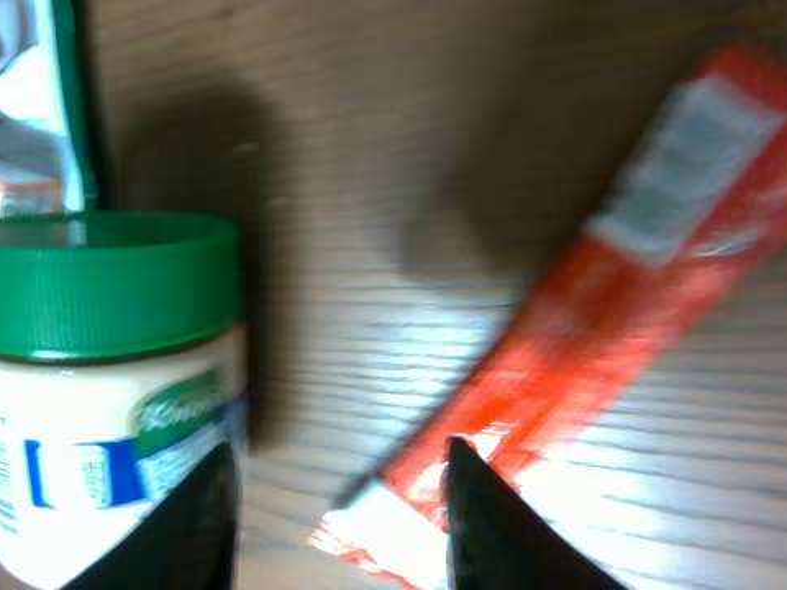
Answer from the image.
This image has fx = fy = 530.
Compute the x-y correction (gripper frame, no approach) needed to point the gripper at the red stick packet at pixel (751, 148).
Right 0.082 m, then up 0.054 m.
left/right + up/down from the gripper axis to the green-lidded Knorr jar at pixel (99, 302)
Left 0.047 m, then up 0.025 m.
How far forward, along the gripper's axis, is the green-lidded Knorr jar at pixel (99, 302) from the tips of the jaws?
Around 0.023 m.
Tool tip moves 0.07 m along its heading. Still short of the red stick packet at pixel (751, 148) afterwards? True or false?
False.
